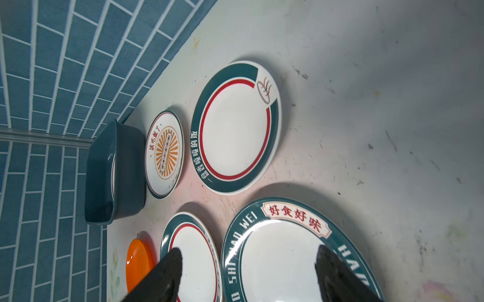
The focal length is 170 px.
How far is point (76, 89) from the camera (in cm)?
47.7
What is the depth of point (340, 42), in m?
0.180
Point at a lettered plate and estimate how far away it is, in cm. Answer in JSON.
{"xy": [237, 114], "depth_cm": 26.6}
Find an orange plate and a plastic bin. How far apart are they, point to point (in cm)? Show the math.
Orange plate: at (140, 263), depth ≈ 43.3 cm
Plastic bin: at (118, 146), depth ≈ 40.5 cm
Gap across the image ≈ 28.0 cm
Depth gap = 43.3 − 40.5 = 2.8 cm
Total distance = √(gap across the image² + depth gap²) = √(28.0² + 2.8²) = 28.1 cm
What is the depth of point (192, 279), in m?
0.306
